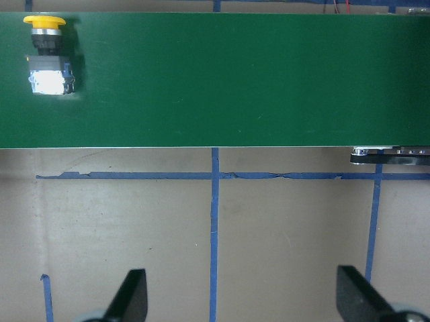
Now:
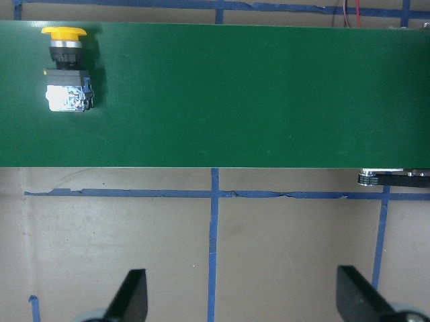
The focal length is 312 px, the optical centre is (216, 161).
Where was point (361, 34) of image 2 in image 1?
[349, 19]
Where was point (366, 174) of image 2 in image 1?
[358, 154]
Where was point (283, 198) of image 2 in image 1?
[280, 179]
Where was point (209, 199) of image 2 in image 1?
[210, 181]
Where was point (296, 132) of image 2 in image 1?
[290, 112]
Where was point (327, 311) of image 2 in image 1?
[324, 288]
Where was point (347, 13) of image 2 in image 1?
[337, 3]
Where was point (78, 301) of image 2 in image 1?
[88, 279]
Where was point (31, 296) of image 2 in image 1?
[43, 275]
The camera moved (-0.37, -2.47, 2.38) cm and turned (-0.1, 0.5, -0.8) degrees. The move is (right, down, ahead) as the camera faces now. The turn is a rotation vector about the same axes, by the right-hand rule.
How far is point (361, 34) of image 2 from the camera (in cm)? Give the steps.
Match in image 1: (349, 19)
Lens distortion: small
With the camera's turn undone = (349, 19) rotated by (0.1, -0.5, 0.8) degrees = (348, 21)
Shift in x = 348 - 361 = -13 px
Pixels from centre = 348 - 216 = 132 px
Depth = (focal length * move right - pixels from centre * move ahead) / shift = (312 * (-0.37) - 132 * 2.38) / (-13) = (-115.44 - 314.16) / (-13) = -429.6 / (-13) = 33.0 cm
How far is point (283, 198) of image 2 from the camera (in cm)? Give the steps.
Match in image 1: (280, 179)
Lens distortion: small
With the camera's turn undone = (280, 179) rotated by (0.1, -0.5, 0.8) degrees = (277, 179)
Shift in y = 179 - 198 = -19 px
Pixels from centre = 179 - 161 = 18 px
Depth = (focal length * move down - pixels from centre * move ahead) / shift = (312 * (-2.47) - 18 * 2.38) / (-19) = (-770.64 - 42.84) / (-19) = -813.48 / (-19) = 42.8 cm
